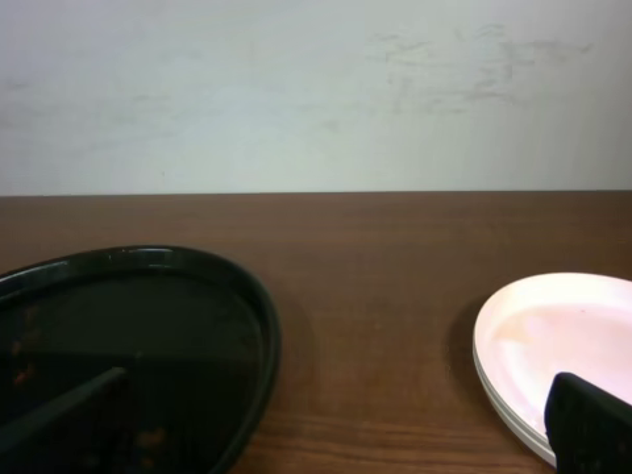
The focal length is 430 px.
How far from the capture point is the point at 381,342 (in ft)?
1.16

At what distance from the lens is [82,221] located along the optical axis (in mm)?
625

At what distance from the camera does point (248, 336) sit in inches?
14.70

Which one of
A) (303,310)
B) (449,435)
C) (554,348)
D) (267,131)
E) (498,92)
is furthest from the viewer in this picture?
(267,131)

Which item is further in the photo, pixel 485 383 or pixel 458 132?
pixel 458 132

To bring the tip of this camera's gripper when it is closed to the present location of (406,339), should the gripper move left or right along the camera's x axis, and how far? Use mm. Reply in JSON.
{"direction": "right", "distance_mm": 71}

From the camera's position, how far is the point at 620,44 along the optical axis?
49.9 centimetres

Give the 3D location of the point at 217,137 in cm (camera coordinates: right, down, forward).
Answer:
(-14.5, -14.9, 64.7)

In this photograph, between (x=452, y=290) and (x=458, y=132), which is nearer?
(x=452, y=290)

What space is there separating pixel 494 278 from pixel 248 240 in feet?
0.95

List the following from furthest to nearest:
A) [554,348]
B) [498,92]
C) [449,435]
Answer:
[498,92]
[554,348]
[449,435]

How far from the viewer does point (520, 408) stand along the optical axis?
0.27 metres

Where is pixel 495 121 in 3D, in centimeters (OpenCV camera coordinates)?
(24.6, -15.8, 56.9)

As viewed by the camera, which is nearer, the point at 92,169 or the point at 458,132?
the point at 458,132

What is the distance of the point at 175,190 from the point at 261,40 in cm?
27.2

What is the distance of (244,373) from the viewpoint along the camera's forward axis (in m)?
0.34

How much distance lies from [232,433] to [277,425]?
3.0 cm

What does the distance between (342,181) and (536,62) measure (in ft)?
0.99

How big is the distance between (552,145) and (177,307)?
522 mm

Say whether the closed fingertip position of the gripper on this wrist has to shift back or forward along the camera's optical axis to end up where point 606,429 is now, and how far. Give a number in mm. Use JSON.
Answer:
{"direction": "back", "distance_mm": 23}

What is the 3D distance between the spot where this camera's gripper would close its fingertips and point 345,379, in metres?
0.24

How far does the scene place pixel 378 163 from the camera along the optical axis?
627mm

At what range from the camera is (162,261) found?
47.8cm

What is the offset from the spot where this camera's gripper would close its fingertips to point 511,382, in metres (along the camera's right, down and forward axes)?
(0.132, 0.068, 0.197)

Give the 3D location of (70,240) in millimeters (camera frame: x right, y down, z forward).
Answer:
(-321, 4, 576)

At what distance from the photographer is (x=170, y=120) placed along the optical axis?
0.65 m
